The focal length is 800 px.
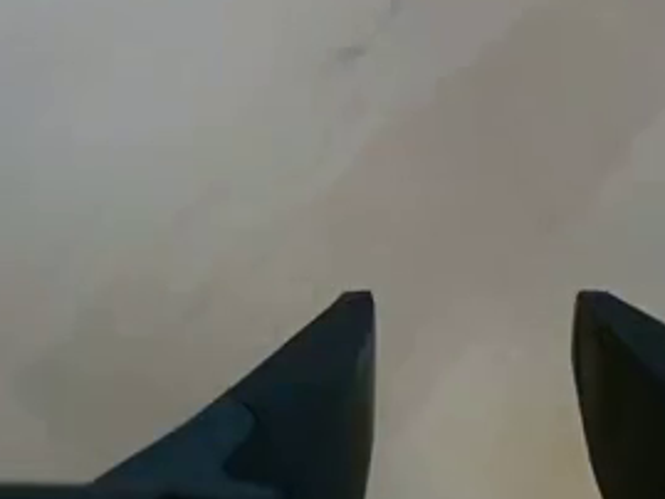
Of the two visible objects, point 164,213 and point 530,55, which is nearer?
point 164,213

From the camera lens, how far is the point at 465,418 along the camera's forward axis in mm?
179

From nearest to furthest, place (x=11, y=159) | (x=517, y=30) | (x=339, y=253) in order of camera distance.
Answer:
(x=11, y=159) < (x=339, y=253) < (x=517, y=30)

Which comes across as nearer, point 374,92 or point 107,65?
point 107,65

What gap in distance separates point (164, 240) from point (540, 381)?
9.7 cm

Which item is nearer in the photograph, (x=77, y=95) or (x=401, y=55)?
(x=77, y=95)

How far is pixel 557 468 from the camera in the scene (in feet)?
0.632

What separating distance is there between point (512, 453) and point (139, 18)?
0.124m

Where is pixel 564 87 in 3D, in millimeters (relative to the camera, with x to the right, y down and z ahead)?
(58, -40, 193)

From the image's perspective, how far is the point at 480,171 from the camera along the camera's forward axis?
0.180 m

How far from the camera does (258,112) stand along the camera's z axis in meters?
0.153

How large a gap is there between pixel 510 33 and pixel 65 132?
104 millimetres

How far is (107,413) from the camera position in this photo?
0.461ft

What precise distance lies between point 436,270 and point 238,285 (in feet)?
0.150

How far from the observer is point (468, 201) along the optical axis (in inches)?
7.01

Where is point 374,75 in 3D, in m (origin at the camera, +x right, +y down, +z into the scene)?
(0.009, -0.037, 0.165)

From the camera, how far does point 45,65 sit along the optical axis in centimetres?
13.4

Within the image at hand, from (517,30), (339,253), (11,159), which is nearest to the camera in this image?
(11,159)

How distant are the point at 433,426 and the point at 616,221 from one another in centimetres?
7.4

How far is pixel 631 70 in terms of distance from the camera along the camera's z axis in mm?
205

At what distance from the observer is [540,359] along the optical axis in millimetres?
190

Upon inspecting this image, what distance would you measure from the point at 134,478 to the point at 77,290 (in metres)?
0.081

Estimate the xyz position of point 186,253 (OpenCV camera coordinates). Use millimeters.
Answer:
(-26, 0, 147)
